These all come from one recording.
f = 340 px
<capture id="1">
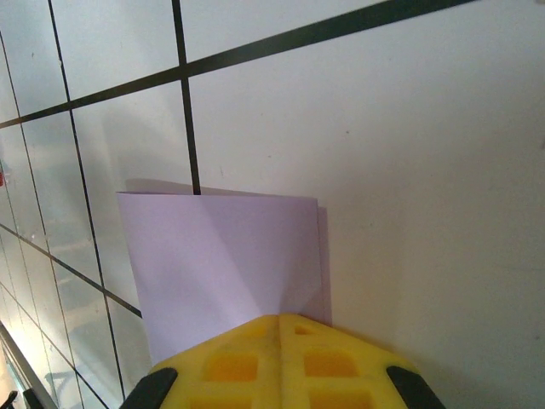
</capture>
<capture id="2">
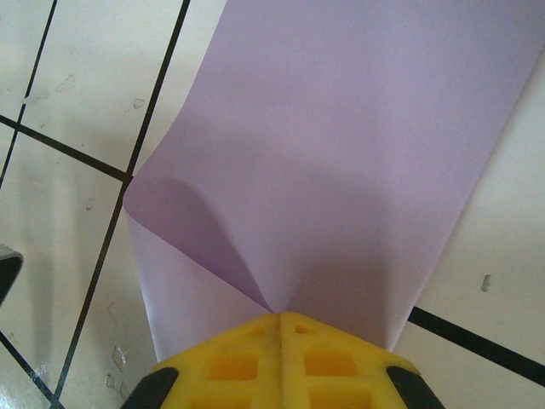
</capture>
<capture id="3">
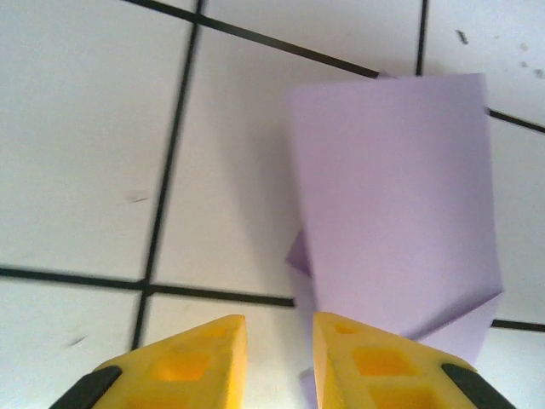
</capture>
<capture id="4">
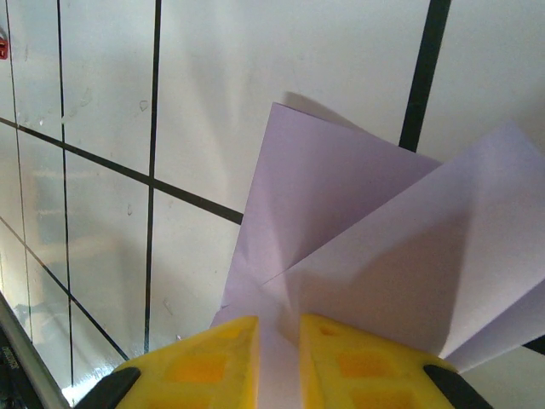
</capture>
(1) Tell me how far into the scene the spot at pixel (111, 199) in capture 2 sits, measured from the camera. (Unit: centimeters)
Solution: Around 13.8 centimetres
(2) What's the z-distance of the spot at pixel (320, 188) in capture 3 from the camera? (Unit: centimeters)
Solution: Around 13.2 centimetres
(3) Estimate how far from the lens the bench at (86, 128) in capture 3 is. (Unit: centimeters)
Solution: Around 11.3 centimetres
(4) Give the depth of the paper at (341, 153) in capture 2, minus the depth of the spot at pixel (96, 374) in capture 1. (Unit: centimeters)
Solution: -14.2 centimetres
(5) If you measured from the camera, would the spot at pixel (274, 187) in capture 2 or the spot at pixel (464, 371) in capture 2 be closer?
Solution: The spot at pixel (464, 371) in capture 2
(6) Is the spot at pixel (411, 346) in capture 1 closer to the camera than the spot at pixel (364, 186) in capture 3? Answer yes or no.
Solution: Yes
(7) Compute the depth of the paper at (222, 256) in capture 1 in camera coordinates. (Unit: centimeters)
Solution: Around 10.5 centimetres
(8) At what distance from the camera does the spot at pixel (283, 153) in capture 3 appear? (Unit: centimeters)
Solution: Around 13.2 centimetres
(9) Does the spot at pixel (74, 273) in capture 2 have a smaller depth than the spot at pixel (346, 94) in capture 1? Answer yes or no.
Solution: No
